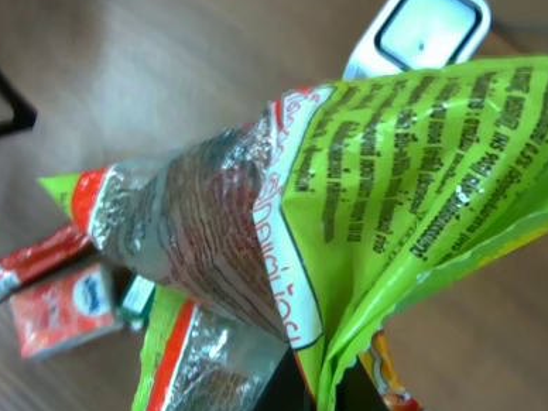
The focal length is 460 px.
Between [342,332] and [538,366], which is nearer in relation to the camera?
[342,332]

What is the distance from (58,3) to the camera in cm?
49.0

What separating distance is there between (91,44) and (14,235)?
0.656 feet

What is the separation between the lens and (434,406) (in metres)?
0.38

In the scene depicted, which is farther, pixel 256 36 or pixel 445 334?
pixel 256 36

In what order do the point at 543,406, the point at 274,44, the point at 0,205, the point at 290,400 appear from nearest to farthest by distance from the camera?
the point at 290,400, the point at 543,406, the point at 0,205, the point at 274,44

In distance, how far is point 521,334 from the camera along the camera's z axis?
1.309 ft

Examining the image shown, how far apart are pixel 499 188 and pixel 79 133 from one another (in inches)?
17.43

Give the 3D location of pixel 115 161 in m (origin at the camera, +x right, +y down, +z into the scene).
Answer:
(-0.147, -0.041, 0.444)

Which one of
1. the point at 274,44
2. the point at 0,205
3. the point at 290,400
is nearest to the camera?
the point at 290,400

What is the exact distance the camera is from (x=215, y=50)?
47.6 cm

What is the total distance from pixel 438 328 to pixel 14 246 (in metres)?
0.38

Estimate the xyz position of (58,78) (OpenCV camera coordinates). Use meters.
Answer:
(-0.209, -0.125, 0.467)

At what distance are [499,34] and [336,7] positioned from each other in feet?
0.60

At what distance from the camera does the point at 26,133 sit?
45.1 cm

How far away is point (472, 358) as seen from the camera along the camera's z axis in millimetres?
394

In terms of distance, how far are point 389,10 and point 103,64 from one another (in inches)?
11.16

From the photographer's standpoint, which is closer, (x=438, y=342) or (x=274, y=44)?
(x=438, y=342)

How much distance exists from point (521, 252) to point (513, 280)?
0.097ft

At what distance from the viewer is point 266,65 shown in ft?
1.55

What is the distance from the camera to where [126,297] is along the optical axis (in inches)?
15.01

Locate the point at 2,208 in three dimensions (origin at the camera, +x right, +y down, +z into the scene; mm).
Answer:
(-240, 2, 433)

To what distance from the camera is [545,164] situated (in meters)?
0.07
